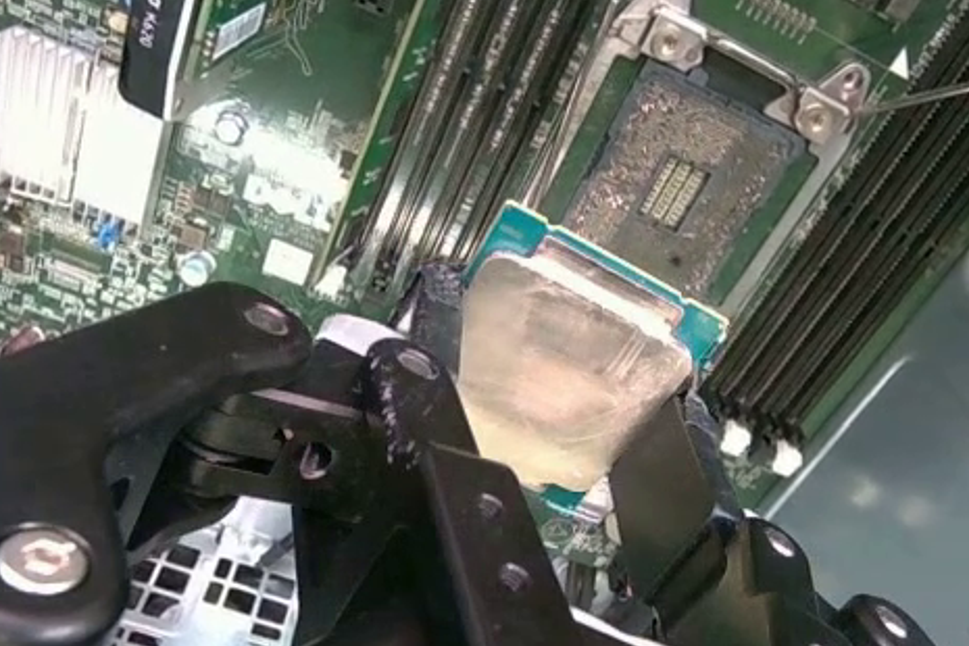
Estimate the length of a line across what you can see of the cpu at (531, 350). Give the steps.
True size ≈ 3.9 cm
Edges: (461, 310), (646, 416)
Apparent size = √((646 - 461)² + (416 - 310)²) = 213 px
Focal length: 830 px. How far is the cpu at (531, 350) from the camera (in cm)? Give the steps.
Distance = focal length × true size / apparent size = 830 × 3.9 / 213 = 15.2 cm
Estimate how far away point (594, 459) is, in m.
0.158
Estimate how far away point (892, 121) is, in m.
0.225
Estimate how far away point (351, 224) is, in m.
0.223
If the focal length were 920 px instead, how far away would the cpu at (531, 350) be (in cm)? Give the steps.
Distance = focal length × true size / apparent size = 920 × 3.9 / 213 = 16.8 cm
